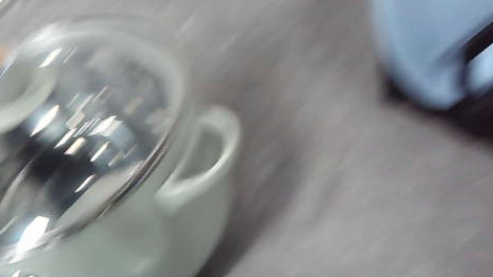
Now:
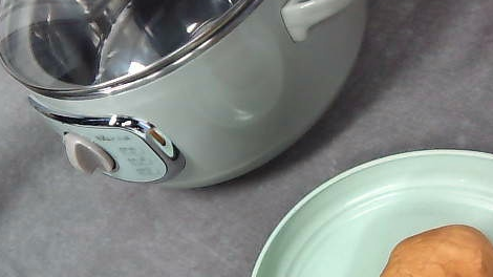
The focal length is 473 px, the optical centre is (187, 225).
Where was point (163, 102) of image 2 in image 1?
[60, 265]
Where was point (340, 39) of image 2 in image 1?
[212, 205]
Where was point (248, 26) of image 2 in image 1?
[133, 203]
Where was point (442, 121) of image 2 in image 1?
[302, 266]
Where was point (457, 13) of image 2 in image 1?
[304, 177]
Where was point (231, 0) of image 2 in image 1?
[122, 163]
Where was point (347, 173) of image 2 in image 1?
out of view
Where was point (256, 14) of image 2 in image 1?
[140, 193]
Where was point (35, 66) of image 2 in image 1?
out of view
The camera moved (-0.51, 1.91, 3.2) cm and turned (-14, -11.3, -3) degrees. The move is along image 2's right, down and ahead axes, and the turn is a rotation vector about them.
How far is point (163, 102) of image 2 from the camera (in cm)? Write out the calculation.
Match in image 1: (60, 265)
Lens distortion: small
Corrected for the turn = (60, 265) rotated by (14, 11.3, 3) degrees = (157, 145)
Shift in y = 145 - 102 = 43 px
Pixels from centre = 145 - 225 = -80 px
Depth = (focal length * move down - pixels from centre * move ahead) / shift = (473 * 1.91 - (-80) * 3.2) / 43 = (903.43 - (-256)) / 43 = 1159.43 / 43 = 27.0 cm
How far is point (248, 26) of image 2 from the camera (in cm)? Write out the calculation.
Match in image 1: (133, 203)
Lens distortion: small
Corrected for the turn = (133, 203) rotated by (14, 11.3, 3) degrees = (231, 83)
Shift in y = 83 - 26 = 57 px
Pixels from centre = 83 - 225 = -142 px
Depth = (focal length * move down - pixels from centre * move ahead) / shift = (473 * 1.91 - (-142) * 3.2) / 57 = (903.43 - (-454.4)) / 57 = 1357.83 / 57 = 23.8 cm
